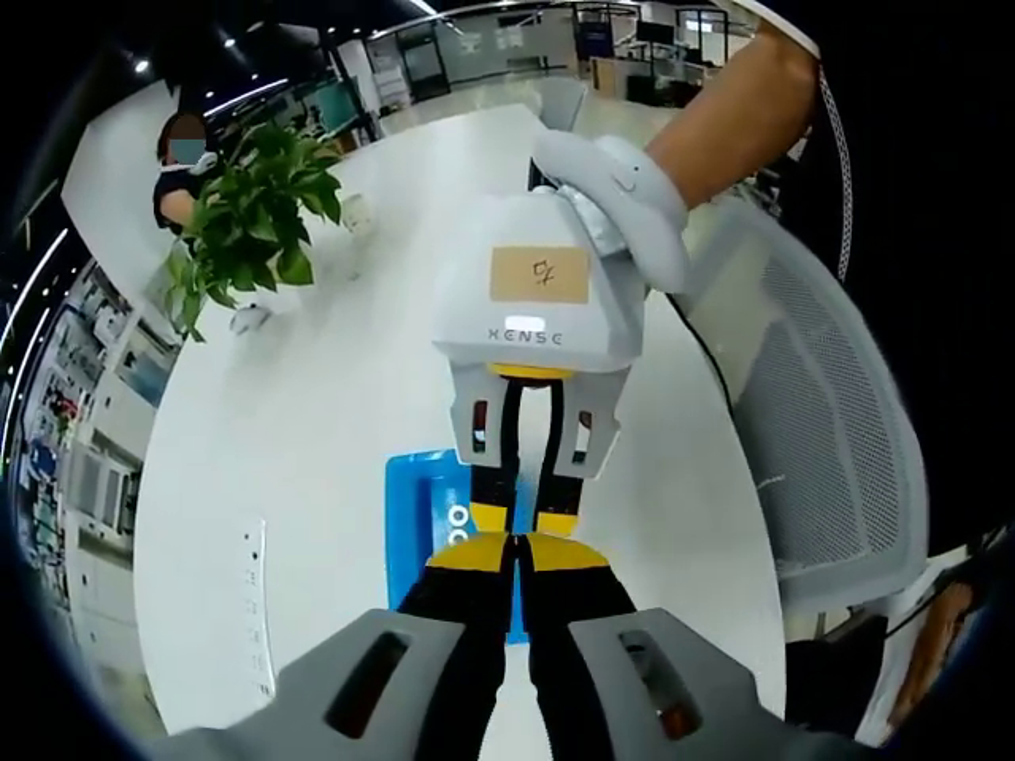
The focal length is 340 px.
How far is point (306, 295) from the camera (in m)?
0.549
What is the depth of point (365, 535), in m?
0.301
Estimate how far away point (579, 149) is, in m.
0.073
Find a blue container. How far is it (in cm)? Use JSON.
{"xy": [428, 484], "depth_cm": 32.0}
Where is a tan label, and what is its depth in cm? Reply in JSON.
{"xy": [527, 273], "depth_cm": 8.2}
